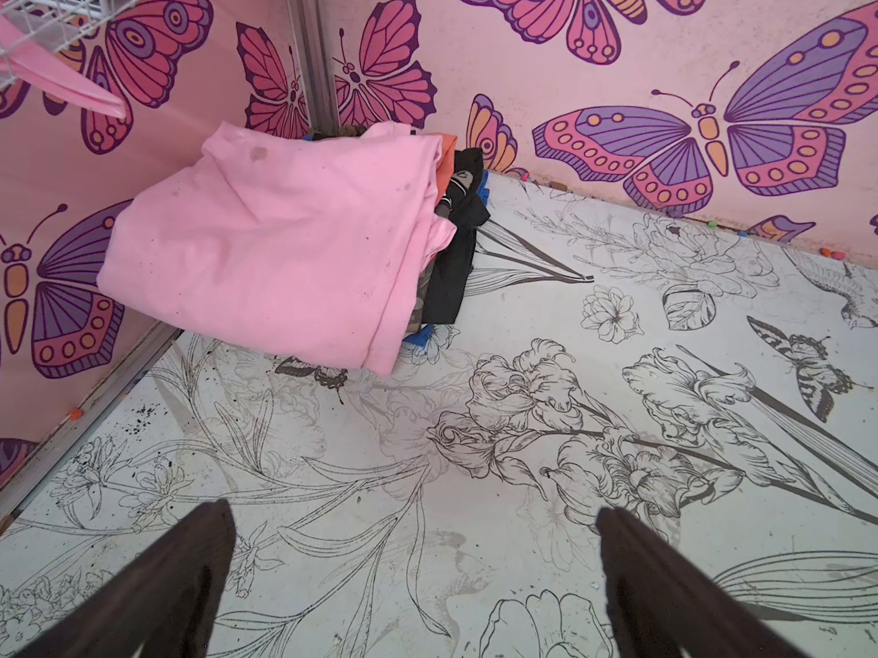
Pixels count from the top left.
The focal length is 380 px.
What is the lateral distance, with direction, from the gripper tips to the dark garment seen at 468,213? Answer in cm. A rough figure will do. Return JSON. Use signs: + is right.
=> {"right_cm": 5}
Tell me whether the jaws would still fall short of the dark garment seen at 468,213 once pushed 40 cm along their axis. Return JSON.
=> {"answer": false}
